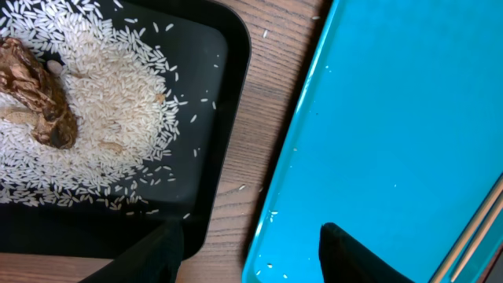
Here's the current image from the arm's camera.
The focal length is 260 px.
Query: how do i move the hand so it points straight at the brown food scrap @ <28, 83>, left/right and up/down
Give it in cm.
Result: left: 13.5 centimetres, up: 3.7 centimetres
Query: Q: how far are the fingertips from the teal tray @ <390, 167> (cm)?
Result: 21.0 centimetres
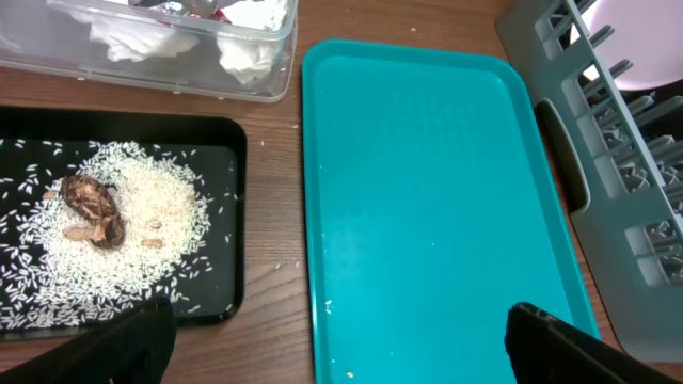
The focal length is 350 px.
Query: Q: how far are the fingertips from the brown food scrap @ <86, 196> (cm)?
Result: 29.0 centimetres
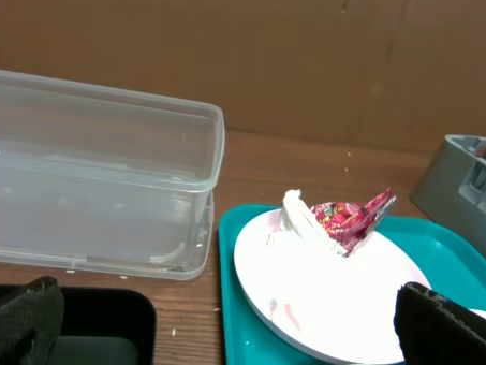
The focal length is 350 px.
Query: Q: how far are the fingertips from the teal tray @ <461, 275> (cm)?
Result: 39.0 centimetres
